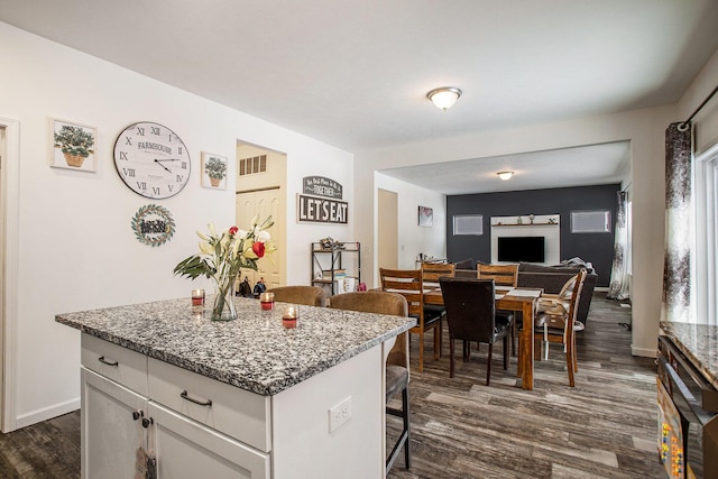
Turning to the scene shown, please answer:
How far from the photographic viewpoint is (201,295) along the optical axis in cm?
203

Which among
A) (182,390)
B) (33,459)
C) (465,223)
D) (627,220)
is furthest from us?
(465,223)

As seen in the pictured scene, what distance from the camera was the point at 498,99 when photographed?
3.57 meters

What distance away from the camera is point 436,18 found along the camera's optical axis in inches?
90.2

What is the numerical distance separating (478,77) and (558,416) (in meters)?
2.73

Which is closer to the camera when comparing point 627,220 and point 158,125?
point 158,125

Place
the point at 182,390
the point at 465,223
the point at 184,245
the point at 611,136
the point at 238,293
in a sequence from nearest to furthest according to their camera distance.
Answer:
1. the point at 182,390
2. the point at 184,245
3. the point at 611,136
4. the point at 238,293
5. the point at 465,223

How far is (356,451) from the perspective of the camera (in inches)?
50.7

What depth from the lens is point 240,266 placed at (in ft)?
5.38

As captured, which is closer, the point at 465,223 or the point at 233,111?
the point at 233,111

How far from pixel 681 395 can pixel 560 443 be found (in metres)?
1.19

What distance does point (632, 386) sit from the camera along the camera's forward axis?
3004 mm

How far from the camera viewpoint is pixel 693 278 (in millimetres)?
3273

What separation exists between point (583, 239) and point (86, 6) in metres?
9.77

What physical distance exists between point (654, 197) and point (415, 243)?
5121 millimetres

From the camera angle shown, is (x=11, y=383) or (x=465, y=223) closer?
(x=11, y=383)

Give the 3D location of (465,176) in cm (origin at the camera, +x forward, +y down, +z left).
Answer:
(752, -131, -221)

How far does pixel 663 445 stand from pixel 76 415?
349cm

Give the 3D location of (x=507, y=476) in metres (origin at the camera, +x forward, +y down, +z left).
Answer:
(1.89, 1.24, -0.78)

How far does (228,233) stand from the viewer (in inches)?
64.7

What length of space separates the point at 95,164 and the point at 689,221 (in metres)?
5.03

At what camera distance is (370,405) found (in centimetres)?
138

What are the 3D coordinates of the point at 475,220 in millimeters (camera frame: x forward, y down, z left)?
(10125, -536, -3264)
